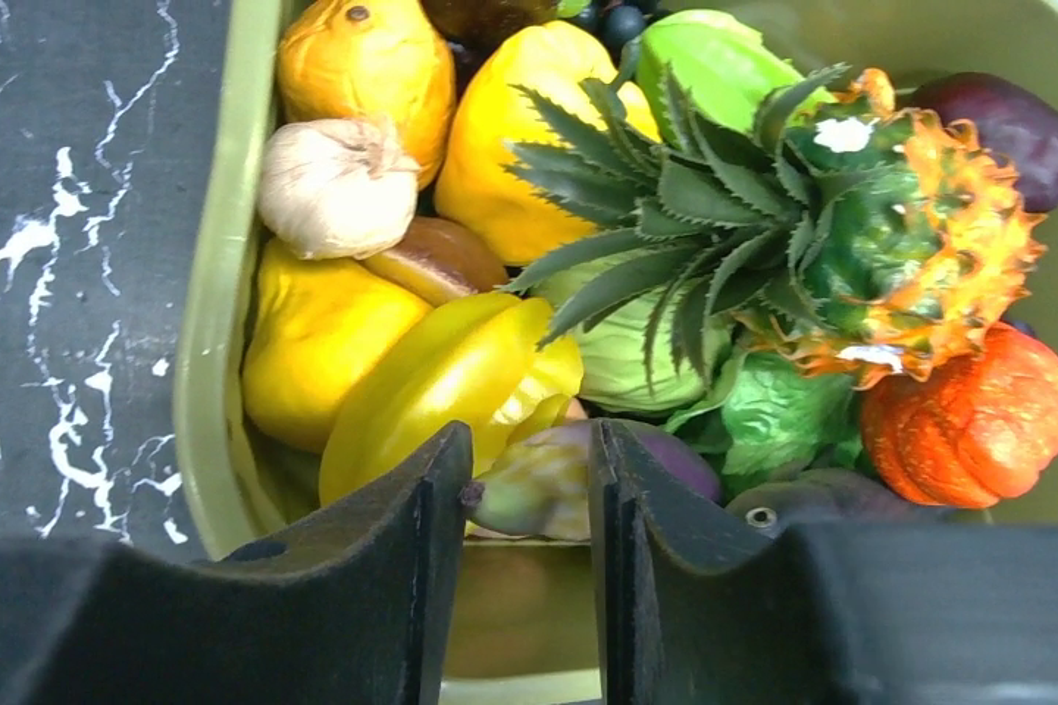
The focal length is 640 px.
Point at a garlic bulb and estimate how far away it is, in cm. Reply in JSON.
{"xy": [334, 184], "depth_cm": 18.3}
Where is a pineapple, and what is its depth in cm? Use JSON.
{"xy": [882, 235], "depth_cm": 18.6}
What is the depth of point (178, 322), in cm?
26.3
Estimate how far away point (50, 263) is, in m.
0.243
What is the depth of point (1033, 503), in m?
0.310
